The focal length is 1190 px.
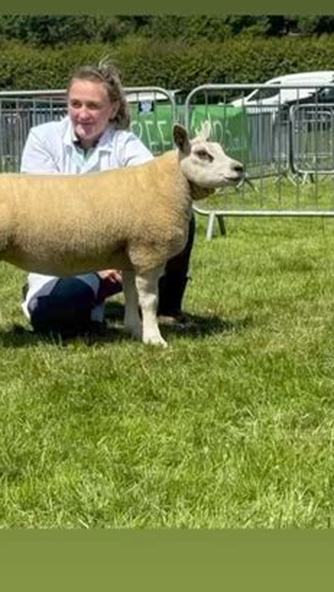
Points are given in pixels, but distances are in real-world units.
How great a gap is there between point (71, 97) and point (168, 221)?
3.12 feet

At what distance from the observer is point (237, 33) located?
3693 cm

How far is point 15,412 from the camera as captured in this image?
460 centimetres

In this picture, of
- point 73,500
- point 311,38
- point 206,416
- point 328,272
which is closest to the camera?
point 73,500

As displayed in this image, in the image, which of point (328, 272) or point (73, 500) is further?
point (328, 272)

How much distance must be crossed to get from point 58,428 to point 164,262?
1.83 meters

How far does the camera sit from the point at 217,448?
4.11 metres

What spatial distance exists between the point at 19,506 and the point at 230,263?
615 centimetres

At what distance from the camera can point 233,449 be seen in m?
4.08

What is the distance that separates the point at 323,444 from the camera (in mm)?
4160

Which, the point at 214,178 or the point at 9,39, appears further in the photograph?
the point at 9,39

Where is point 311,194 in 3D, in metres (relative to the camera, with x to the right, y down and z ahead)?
(2.00, -1.41, 16.55)

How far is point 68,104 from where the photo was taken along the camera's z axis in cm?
647

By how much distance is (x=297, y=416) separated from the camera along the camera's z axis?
4.56m

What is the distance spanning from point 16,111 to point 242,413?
10721 mm

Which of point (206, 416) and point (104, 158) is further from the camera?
point (104, 158)

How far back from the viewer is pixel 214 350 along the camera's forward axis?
5885mm

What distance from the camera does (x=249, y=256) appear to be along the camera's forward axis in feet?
32.7

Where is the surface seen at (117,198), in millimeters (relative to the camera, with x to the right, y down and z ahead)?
(-245, -487, 5924)

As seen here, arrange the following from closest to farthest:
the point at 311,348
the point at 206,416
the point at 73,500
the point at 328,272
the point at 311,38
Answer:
the point at 73,500, the point at 206,416, the point at 311,348, the point at 328,272, the point at 311,38

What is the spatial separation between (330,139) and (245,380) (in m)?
12.0

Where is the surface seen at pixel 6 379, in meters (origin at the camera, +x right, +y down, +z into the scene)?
(-0.71, 0.37, 5.28)

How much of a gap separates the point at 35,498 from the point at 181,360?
2.09 metres
